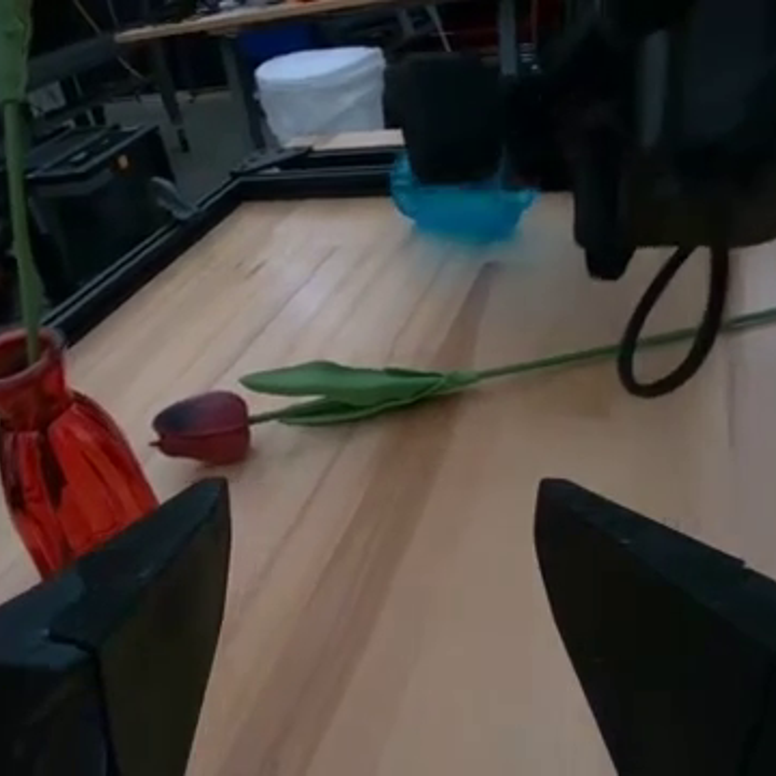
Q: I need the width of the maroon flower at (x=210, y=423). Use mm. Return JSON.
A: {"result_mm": 43}
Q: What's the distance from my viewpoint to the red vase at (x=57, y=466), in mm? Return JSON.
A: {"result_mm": 241}
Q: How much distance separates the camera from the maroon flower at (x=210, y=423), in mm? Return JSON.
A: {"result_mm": 320}
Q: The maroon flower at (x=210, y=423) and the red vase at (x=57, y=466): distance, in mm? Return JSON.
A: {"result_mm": 89}
